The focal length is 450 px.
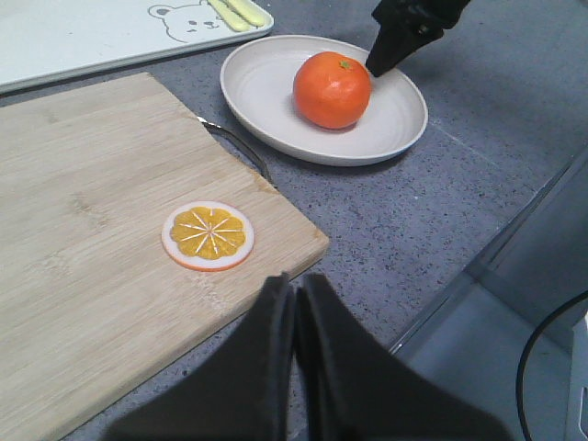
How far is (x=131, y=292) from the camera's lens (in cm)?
25.5

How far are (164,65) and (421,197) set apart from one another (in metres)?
0.282

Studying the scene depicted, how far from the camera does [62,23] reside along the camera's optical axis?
46.6 cm

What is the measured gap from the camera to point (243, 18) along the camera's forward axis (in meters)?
0.546

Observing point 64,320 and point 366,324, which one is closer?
point 64,320

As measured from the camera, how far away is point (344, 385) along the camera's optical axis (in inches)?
2.72

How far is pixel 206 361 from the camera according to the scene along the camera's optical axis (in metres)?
0.078

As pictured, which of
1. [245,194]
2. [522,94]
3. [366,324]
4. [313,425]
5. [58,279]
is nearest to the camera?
[313,425]

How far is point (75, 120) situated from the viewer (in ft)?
1.139

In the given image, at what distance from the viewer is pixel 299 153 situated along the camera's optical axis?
376 mm

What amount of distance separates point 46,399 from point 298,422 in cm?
12.0

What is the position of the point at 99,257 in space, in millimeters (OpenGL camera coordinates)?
(-115, -34, -267)

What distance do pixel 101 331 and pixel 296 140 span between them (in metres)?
0.235

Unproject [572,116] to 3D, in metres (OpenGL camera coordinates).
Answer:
(0.328, 0.099, -0.536)

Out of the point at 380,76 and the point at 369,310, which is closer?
the point at 369,310

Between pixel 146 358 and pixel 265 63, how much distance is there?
333 millimetres

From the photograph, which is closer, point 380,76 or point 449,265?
point 449,265

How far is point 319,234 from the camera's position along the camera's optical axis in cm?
30.9

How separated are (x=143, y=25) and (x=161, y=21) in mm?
22

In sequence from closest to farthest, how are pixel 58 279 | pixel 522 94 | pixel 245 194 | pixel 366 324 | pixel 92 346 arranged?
pixel 92 346 < pixel 58 279 < pixel 366 324 < pixel 245 194 < pixel 522 94

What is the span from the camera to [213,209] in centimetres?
30.3

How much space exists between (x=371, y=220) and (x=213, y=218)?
0.127m

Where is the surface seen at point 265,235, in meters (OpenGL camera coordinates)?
(-0.020, -0.024, -0.300)
